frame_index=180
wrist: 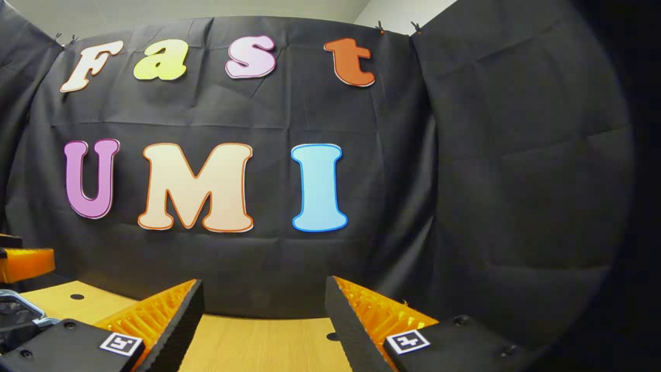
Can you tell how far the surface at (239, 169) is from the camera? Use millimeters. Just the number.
745
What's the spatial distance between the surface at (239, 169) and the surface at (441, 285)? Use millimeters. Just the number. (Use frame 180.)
904
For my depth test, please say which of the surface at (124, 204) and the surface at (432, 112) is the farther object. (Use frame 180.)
surface at (432, 112)
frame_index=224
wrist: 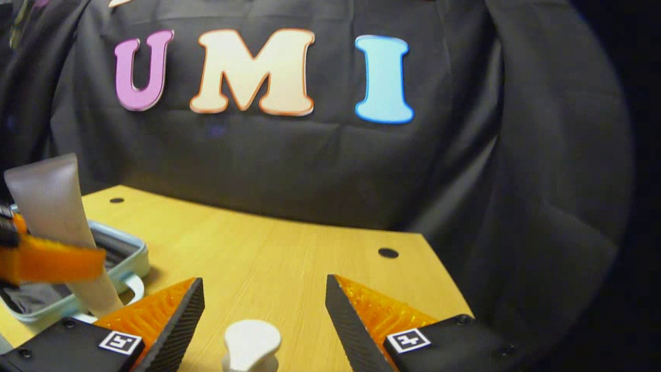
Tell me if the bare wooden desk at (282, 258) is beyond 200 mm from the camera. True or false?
true
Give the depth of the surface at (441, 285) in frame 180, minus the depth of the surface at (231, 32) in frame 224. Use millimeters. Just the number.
236
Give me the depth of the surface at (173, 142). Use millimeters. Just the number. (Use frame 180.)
678
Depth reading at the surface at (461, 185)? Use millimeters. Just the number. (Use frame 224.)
815
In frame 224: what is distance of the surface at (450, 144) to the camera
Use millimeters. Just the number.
768
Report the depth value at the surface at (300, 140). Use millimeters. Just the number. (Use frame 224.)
719
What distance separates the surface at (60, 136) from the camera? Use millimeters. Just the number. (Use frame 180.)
502
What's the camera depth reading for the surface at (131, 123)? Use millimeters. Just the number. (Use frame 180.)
627
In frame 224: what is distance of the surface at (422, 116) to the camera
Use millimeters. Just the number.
722
